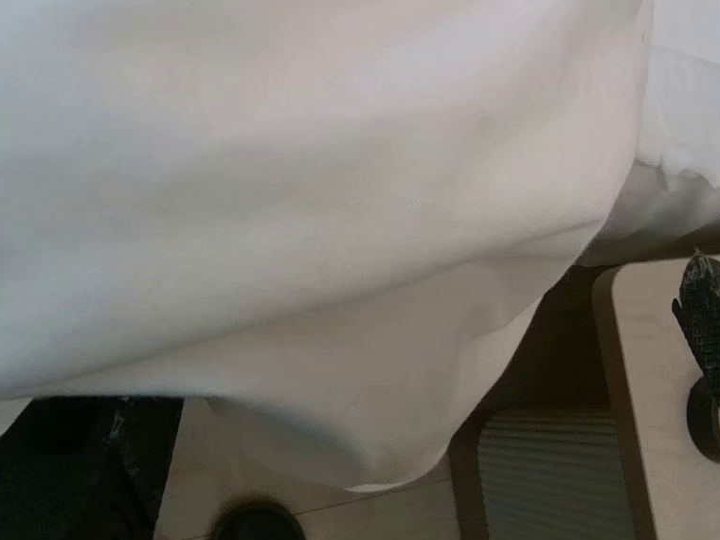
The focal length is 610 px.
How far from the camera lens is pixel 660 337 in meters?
0.36

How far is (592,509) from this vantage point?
1.830 feet

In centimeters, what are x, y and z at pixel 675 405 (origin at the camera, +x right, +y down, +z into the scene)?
(18.8, 8.1, 35.0)

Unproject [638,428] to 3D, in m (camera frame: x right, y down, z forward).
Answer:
(0.160, 0.092, 0.339)

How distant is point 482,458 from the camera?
0.76 m

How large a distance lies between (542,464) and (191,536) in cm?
42.2

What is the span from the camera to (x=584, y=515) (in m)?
0.57

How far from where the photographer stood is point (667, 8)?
1.022 ft

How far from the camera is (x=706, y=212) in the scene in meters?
0.39

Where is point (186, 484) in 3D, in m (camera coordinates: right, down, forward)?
(-0.208, 0.258, 0.743)

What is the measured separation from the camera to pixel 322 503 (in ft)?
2.58

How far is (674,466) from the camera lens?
1.121 ft

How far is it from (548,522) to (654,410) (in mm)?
342

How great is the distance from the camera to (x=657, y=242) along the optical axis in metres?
0.42
